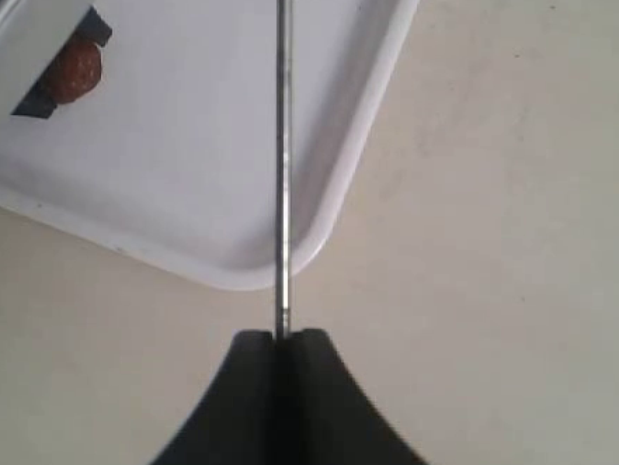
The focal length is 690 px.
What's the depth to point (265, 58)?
The distance from the camera to point (265, 58) is 9.4 inches.
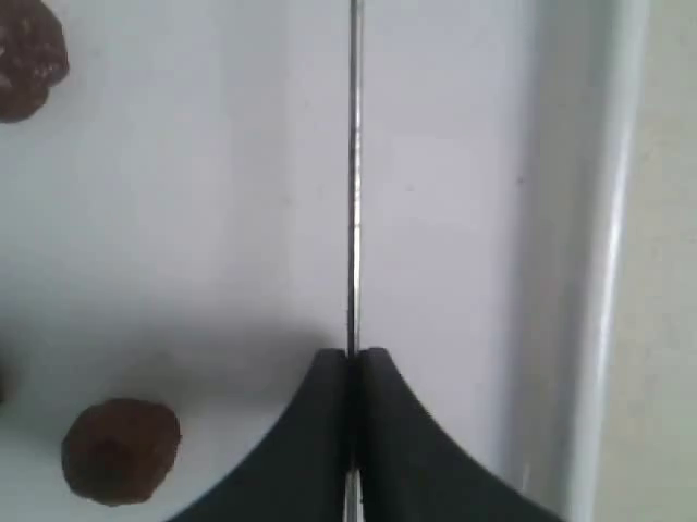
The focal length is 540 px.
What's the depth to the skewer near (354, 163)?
The distance from the camera to the skewer near (354, 163) is 4.7 inches.
